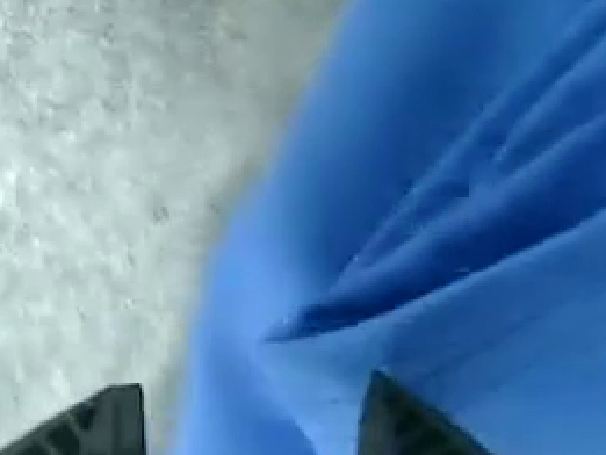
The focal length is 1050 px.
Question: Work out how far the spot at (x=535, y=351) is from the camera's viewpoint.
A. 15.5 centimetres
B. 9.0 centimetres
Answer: A

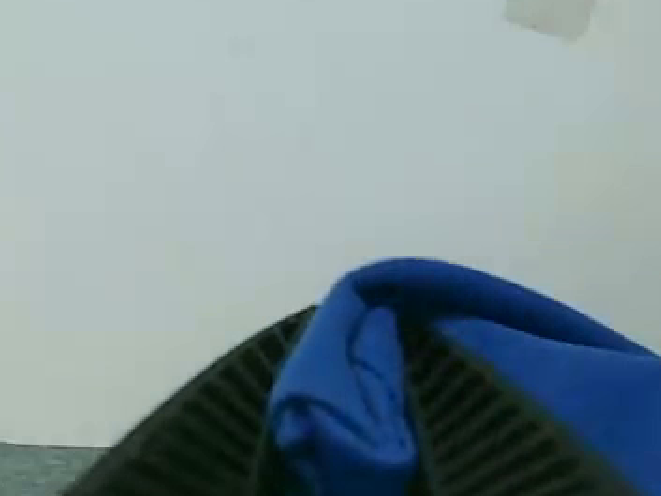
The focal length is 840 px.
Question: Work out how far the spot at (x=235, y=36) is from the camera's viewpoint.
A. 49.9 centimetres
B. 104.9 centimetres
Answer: A

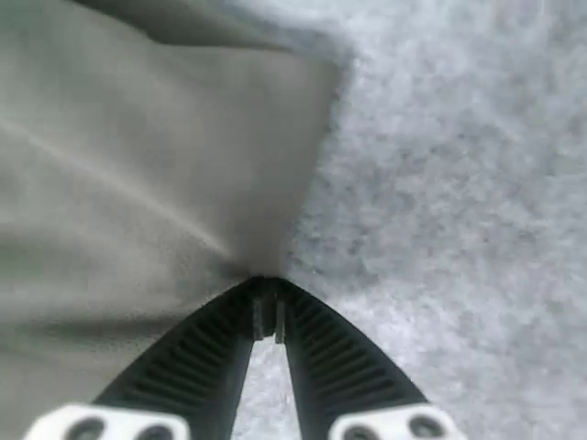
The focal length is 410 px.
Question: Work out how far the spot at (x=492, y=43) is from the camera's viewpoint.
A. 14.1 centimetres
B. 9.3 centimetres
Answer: B

